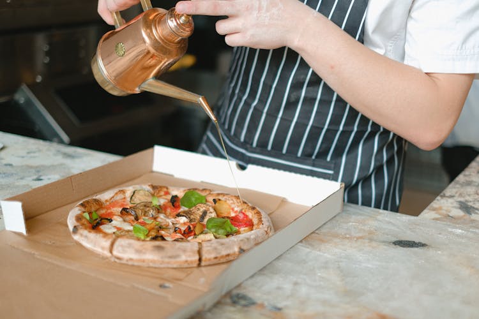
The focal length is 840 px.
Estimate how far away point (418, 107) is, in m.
1.217
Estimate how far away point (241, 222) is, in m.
1.232
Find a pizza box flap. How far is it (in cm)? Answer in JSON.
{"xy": [243, 176], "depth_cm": 137.3}
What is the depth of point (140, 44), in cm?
118.5
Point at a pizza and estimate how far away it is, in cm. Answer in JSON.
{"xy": [167, 226], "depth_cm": 121.0}
